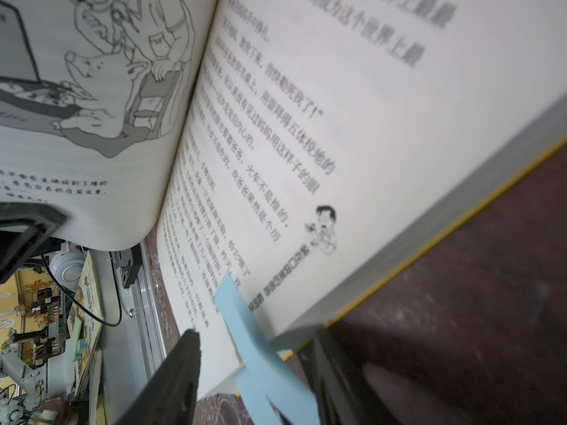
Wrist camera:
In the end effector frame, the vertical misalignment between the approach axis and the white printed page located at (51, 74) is 0.086 m up.
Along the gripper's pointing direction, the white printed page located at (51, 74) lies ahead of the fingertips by 0.037 m.
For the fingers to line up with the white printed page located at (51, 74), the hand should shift 0.075 m left.
